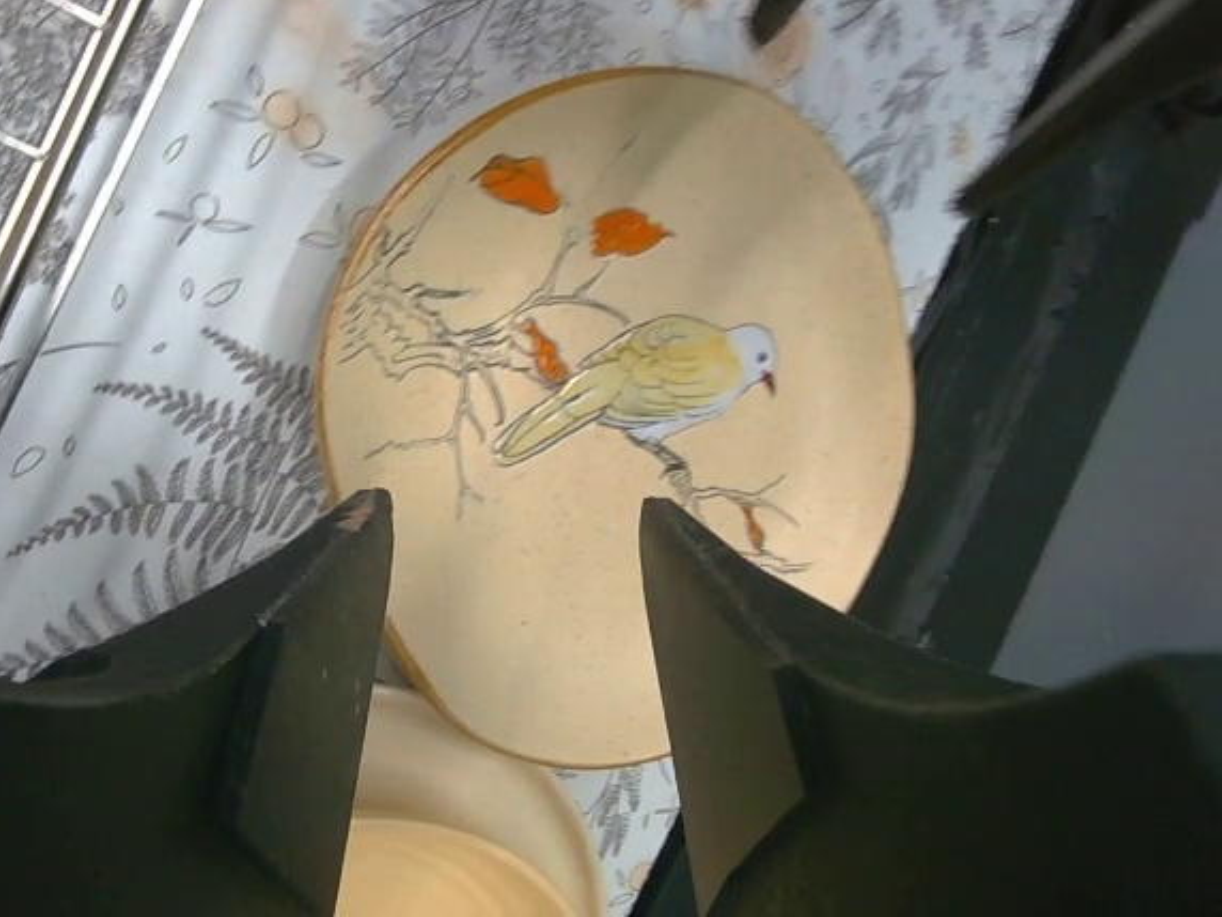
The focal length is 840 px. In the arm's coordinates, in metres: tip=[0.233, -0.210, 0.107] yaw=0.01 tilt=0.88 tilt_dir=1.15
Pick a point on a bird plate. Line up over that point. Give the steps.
Bird plate: pixel (620, 298)
Spot straight below the gripper: (387, 456)
Offset right in the image ~ 0.074 m
Offset up in the image ~ 0.042 m
Image right, in the arm's axes = (cos(yaw), sin(yaw)) = (cos(0.01), sin(0.01)) = (1.000, 0.010)
Image up, in the arm's axes = (-sin(yaw), cos(yaw)) = (-0.010, 1.000)
Move = offset right * image right + offset up * image up = 0.074 * (1.000, 0.010) + 0.042 * (-0.010, 1.000) = (0.074, 0.043) m
Target = tip + move = (0.233, -0.210) + (0.074, 0.043) = (0.307, -0.167) m
Distance to move = sqrt(0.074**2 + 0.043**2) = 0.086 m
Lined up to begin with (within 0.02 m)? 0.086 >= 0.02, so no
